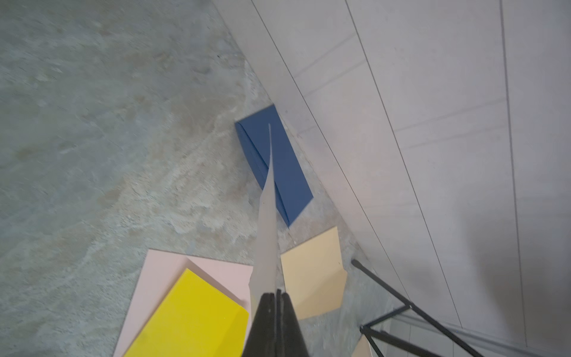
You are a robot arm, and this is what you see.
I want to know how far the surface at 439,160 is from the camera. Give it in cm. approx. 36.4 centimetres
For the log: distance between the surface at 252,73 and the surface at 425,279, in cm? approx. 69.0 centimetres
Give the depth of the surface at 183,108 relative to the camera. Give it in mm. approx. 291 millimetres
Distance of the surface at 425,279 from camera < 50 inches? yes
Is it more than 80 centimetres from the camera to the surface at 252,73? no
